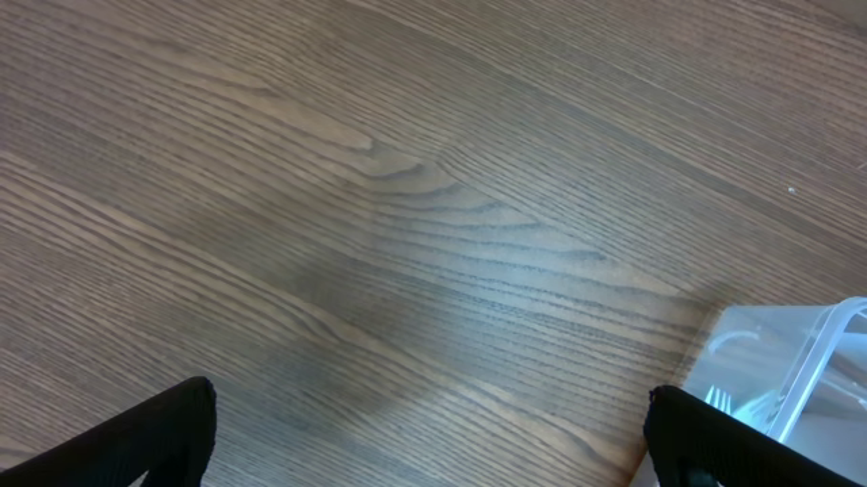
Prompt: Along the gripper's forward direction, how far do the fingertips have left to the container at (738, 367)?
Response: 178 mm

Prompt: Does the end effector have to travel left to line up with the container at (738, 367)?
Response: No

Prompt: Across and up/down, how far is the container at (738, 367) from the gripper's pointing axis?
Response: Right 224 mm and down 150 mm

